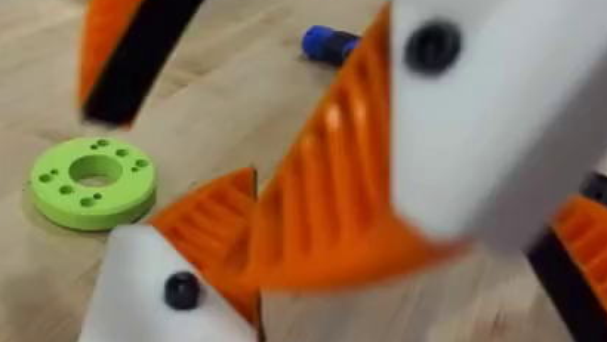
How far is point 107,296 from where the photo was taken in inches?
4.53

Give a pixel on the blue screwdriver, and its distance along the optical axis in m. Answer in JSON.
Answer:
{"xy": [329, 42], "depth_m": 0.631}

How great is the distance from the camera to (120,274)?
0.395 feet

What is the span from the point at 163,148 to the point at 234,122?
0.084 m

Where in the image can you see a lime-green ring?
[94,181]

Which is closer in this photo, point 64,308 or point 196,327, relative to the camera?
point 196,327

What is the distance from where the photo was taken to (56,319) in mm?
304

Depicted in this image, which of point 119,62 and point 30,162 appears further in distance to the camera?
point 30,162

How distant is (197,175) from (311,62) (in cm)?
26.7

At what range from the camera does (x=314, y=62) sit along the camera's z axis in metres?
0.646

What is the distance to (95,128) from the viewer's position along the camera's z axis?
0.454 metres

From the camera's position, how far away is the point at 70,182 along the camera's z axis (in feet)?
1.197

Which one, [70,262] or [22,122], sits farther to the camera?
[22,122]

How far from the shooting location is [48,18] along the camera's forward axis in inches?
23.19

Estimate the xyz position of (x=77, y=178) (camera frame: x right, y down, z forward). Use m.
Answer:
(-0.170, 0.006, 0.393)

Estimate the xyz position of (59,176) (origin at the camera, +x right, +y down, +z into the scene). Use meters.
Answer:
(-0.173, 0.004, 0.368)

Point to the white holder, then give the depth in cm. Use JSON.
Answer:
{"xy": [157, 326], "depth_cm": 11.1}

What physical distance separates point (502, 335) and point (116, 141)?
1.029 feet

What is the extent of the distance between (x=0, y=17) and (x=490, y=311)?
0.566 metres

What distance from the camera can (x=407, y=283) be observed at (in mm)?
396
